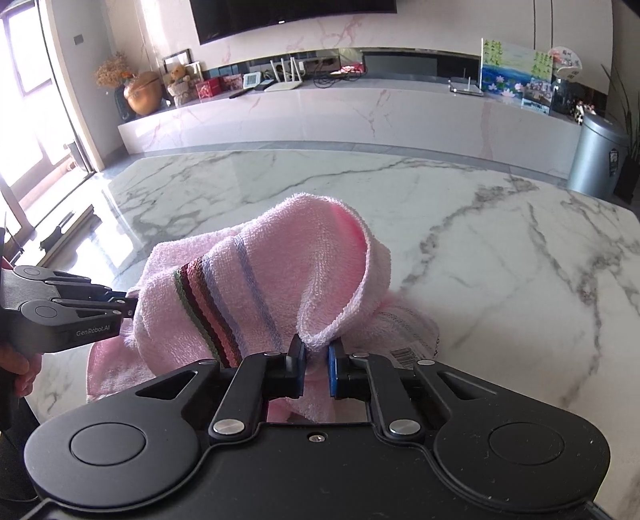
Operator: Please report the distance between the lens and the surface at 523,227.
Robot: 30.5 centimetres.
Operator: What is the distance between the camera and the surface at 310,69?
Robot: 140.7 centimetres.
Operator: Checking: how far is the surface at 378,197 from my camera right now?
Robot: 37.7 centimetres.
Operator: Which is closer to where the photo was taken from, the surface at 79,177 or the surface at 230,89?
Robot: The surface at 230,89.
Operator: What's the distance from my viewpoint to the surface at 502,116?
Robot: 102.5 centimetres.
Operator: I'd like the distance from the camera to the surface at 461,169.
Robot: 41.1 centimetres.
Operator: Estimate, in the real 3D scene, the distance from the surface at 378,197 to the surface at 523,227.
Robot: 19.4 centimetres.
